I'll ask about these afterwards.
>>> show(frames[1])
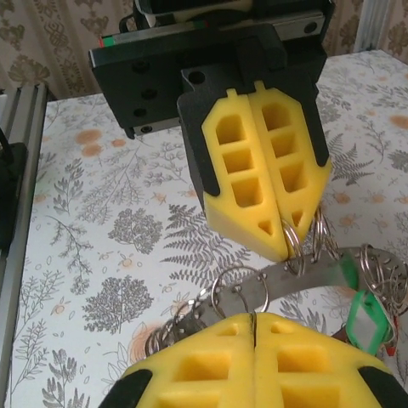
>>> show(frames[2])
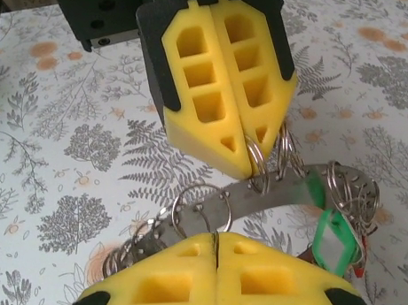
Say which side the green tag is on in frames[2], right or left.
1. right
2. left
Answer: 1
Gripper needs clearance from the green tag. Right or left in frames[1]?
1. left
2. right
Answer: 1
